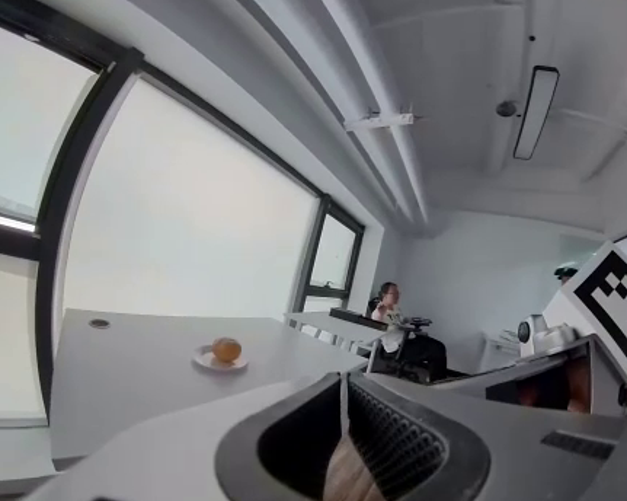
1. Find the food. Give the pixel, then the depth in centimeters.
[226, 353], 52.3 centimetres
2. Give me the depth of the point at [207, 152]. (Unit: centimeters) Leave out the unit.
116.1
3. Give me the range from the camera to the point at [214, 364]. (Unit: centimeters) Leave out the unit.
50.4
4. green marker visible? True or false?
false
